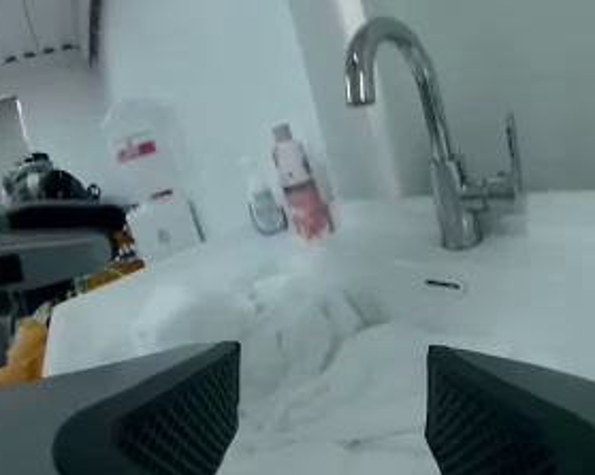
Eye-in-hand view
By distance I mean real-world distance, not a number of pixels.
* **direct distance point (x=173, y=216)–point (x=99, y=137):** 250.2 centimeters
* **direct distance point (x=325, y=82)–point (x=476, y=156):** 30.5 centimeters
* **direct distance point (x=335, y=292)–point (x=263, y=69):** 48.7 centimeters
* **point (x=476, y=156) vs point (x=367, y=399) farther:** Point (x=476, y=156)
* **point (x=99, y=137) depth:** 307.5 centimeters
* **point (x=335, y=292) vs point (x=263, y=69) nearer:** Point (x=335, y=292)
